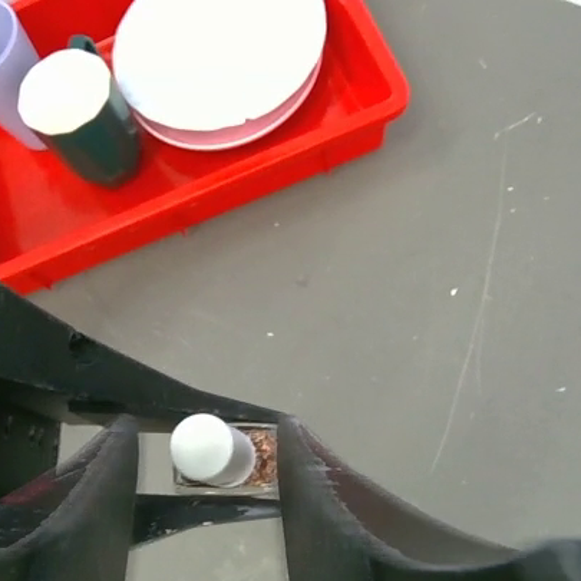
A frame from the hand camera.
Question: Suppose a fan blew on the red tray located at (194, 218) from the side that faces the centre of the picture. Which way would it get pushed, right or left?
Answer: left

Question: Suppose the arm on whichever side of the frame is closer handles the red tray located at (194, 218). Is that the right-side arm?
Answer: no

